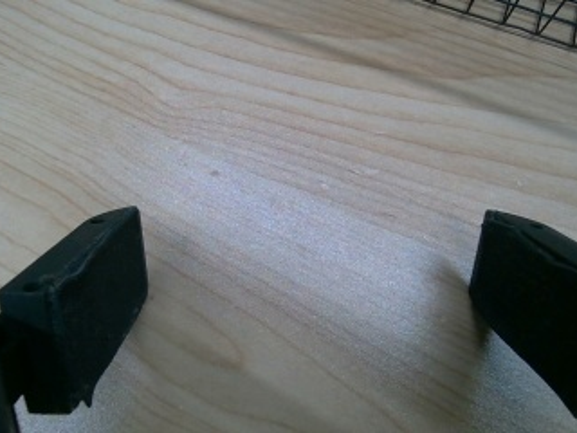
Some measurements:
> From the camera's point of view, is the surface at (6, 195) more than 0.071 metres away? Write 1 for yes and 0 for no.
1
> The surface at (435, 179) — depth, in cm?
Its depth is about 11.6 centimetres.
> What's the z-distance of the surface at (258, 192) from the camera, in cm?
Around 11.3 centimetres.
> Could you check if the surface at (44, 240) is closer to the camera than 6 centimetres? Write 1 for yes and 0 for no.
0
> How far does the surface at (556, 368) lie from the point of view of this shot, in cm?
It's roughly 6.6 centimetres from the lens.
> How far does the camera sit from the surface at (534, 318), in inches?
Looks like 2.8 inches.
